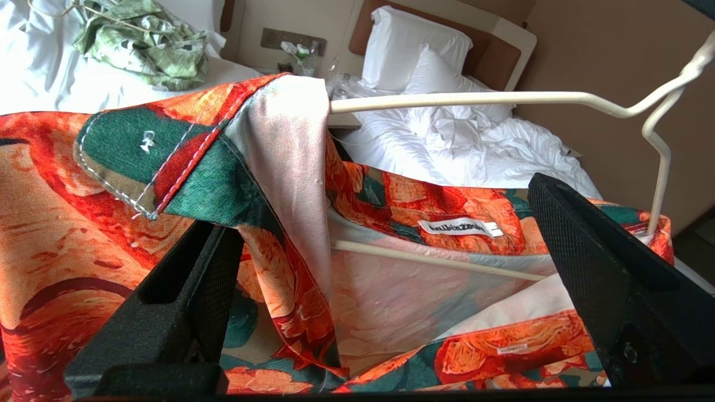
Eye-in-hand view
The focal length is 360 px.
Input: What is the distance between the surface at (75, 83) and the surface at (653, 23), measured point to point, in inches?
Output: Straight line: 97.7 inches.
Input: depth from camera for the surface at (419, 300)
Use inches.
Output: Around 7.8 inches.
Input: the depth at the surface at (501, 167), in inches?
Output: About 52.0 inches from the camera.
Input: Of the surface at (653, 23) and the surface at (75, 83), which sits deeper in the scene?
Output: The surface at (653, 23), by depth.
Input: How far is the surface at (408, 125) beyond the surface at (517, 261) as seen from the camera, in inches?
Output: Around 60.4 inches deeper.
Input: Depth estimate for the surface at (409, 314), please. Use inches.
Output: Maybe 8.0 inches.
Input: How far off is the surface at (419, 300) from the surface at (501, 167), in inches?
Output: I'd say 49.0 inches.
